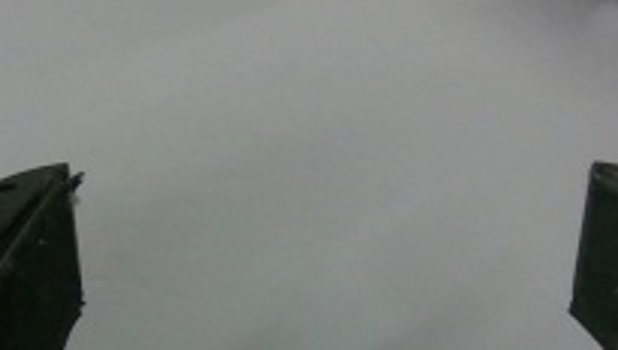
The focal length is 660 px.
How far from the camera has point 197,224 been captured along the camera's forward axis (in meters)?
0.15

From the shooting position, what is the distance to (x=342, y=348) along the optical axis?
5.37 inches

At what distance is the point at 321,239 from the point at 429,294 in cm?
2.7

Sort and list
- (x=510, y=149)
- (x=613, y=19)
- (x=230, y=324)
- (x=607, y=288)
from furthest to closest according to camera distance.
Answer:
(x=613, y=19)
(x=510, y=149)
(x=230, y=324)
(x=607, y=288)

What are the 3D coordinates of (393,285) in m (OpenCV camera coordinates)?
(0.018, 0.024, 0.147)

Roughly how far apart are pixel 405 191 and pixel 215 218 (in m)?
0.05

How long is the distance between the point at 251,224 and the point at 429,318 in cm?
4.5

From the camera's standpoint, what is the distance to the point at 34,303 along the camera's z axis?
7.8 centimetres

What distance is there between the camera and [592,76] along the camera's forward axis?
0.19m

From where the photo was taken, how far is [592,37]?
204 millimetres

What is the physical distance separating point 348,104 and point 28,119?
0.276ft

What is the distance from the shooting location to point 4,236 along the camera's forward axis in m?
0.07

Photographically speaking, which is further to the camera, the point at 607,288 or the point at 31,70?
the point at 31,70

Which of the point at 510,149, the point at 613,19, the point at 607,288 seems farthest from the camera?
the point at 613,19

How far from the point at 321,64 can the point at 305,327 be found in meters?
0.08

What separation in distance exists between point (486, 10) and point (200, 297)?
0.13 meters

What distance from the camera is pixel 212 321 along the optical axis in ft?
0.45

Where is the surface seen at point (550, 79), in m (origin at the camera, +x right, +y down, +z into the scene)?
(0.069, -0.028, 0.191)

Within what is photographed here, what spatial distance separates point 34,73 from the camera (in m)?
0.17

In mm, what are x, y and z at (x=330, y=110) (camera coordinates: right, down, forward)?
(5, -18, 177)

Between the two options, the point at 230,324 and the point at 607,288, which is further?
the point at 230,324

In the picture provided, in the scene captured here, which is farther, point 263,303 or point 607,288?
point 263,303

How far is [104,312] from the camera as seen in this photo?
136 mm
